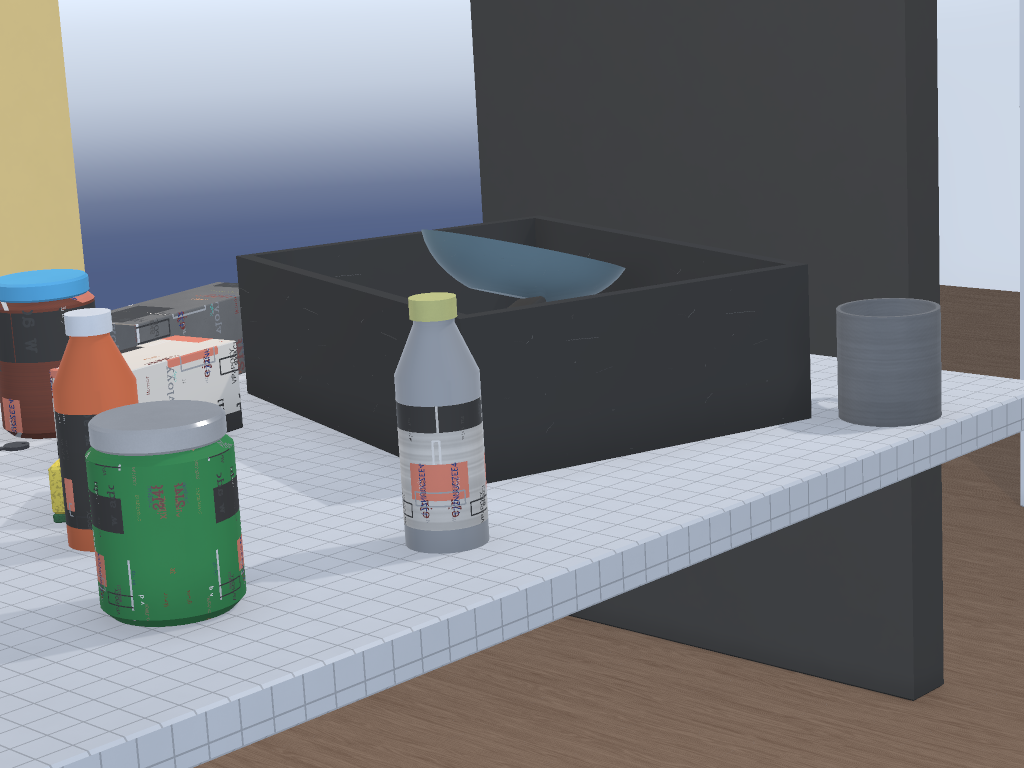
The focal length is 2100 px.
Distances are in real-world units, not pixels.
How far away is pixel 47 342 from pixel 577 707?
1.694 m

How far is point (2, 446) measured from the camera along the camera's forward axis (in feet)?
5.437

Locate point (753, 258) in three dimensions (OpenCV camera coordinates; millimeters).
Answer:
(187, -97, 1629)

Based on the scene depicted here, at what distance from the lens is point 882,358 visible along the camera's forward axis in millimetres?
1564

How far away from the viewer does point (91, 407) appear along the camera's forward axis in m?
1.344

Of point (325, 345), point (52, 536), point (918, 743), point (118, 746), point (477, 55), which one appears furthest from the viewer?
point (477, 55)

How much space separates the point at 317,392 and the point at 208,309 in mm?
214

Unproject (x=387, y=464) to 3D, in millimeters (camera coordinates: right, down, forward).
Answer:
(-92, 59, 1546)

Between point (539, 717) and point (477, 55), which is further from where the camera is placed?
point (477, 55)

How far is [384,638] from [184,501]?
0.139m

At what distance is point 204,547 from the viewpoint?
1.201 metres

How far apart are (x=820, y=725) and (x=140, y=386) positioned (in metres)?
1.739

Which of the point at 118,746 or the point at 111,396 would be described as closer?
the point at 118,746

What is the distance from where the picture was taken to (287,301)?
5.591 feet

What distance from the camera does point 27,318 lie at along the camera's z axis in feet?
5.442

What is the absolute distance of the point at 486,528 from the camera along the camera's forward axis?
1335 mm

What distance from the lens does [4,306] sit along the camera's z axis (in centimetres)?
166.7

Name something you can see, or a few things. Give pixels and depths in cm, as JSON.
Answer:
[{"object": "jar", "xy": [35, 344], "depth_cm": 166.3}, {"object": "mug", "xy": [889, 362], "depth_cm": 156.3}]
